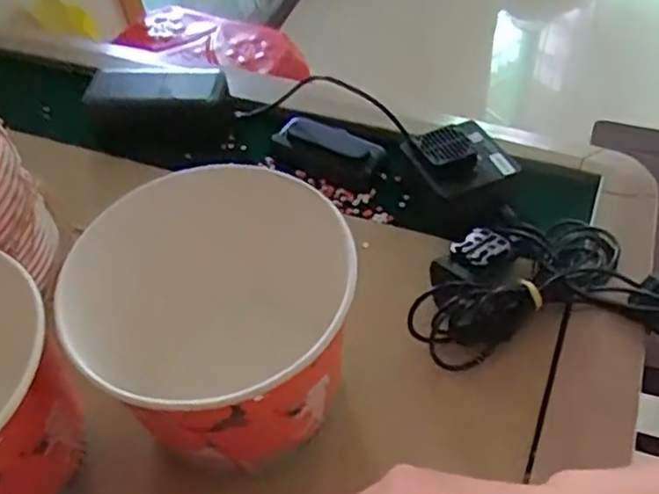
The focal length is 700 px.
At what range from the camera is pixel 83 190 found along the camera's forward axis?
61.0 centimetres

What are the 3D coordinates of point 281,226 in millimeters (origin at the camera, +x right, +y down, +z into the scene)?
(-30, -13, 437)

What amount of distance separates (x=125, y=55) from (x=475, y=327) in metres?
0.531

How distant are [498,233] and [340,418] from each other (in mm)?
181

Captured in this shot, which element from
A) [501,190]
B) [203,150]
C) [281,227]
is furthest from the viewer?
[203,150]

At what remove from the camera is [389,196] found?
2.016ft

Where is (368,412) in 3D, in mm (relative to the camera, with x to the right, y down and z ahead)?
(27, 114, 482)

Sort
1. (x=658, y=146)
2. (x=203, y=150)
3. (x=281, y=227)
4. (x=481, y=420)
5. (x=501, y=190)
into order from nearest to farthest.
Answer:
(x=281, y=227) → (x=481, y=420) → (x=501, y=190) → (x=203, y=150) → (x=658, y=146)

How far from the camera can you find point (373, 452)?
18.78 inches

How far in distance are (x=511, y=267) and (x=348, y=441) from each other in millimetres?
166

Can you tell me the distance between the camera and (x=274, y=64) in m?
1.028

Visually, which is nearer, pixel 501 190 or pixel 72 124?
pixel 501 190

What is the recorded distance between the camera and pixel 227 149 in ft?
2.188

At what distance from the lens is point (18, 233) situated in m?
0.514

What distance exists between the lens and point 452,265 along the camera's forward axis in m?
0.501

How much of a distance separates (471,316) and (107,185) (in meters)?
0.341

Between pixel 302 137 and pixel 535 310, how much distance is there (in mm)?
259

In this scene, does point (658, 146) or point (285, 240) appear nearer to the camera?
point (285, 240)

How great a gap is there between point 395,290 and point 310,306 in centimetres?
9.9

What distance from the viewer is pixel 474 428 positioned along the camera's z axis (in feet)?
1.577

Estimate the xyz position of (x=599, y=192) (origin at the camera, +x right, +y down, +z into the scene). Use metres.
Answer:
(0.224, -0.046, 0.580)

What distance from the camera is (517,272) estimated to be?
0.494 metres

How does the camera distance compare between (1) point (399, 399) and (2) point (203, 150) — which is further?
(2) point (203, 150)
